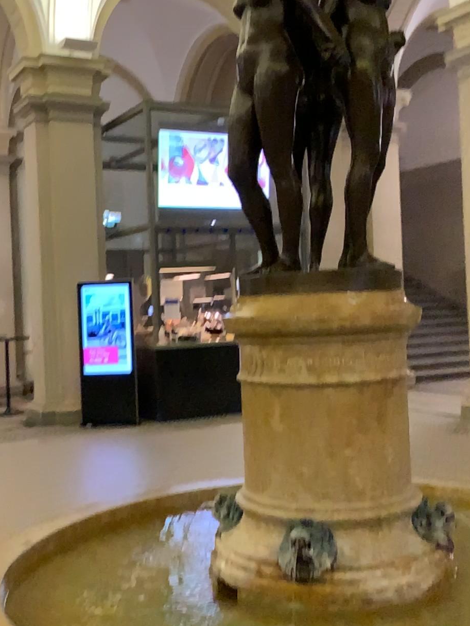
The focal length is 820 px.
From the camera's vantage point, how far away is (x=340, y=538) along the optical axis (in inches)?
79.4

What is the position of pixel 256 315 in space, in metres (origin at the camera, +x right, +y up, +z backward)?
(0.05, 0.00, -2.07)

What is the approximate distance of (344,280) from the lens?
2.04 meters

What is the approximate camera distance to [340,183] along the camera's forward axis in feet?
7.02

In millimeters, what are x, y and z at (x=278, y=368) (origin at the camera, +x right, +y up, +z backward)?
(110, -139, -2068)

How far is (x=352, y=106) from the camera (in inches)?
82.4

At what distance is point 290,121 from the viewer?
206 centimetres

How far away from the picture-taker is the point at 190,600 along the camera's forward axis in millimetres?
2200

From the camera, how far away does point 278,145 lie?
6.81 feet

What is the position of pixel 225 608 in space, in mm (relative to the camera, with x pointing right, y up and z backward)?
(-26, -756, -2132)

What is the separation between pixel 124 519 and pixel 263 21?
5.54 feet

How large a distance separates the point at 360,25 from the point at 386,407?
99cm

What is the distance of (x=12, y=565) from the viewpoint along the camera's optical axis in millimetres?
2329

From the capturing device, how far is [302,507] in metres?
2.04
